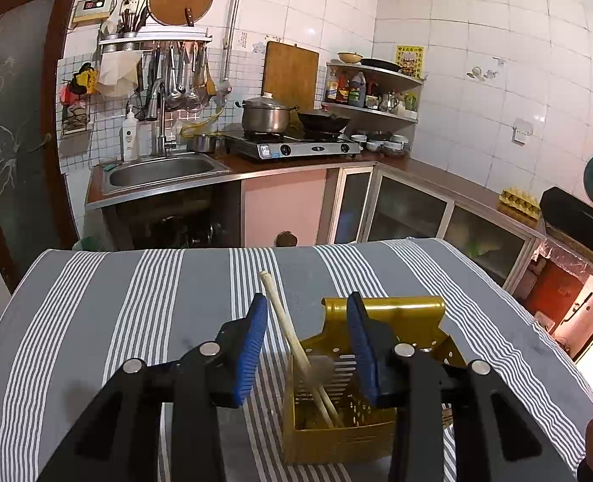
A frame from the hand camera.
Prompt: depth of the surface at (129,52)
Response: 0.76 m.

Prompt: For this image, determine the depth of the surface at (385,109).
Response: 1.64 m.

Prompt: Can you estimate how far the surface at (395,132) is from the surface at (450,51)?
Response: 0.85 m.

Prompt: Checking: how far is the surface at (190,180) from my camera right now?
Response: 0.87 m.

